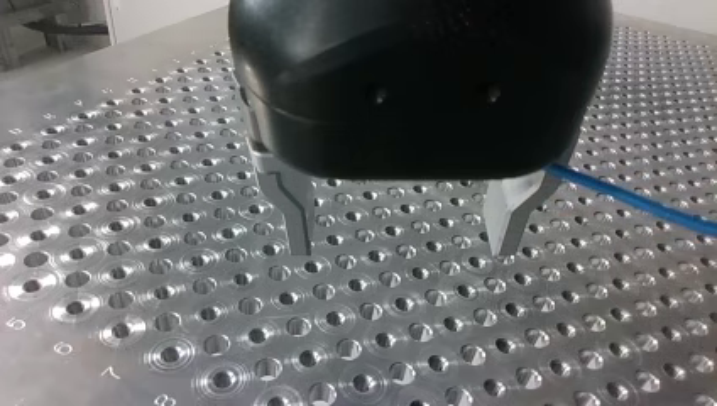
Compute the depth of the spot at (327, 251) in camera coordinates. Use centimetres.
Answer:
~21.8 cm.
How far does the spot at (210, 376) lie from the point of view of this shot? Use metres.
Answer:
~0.164 m.
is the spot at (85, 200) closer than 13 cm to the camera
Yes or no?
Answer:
No.
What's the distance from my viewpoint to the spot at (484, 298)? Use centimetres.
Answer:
~20.7 cm.
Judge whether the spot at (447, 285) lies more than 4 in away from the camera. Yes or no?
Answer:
Yes.
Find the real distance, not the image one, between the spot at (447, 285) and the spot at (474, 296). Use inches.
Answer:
~0.5 in.
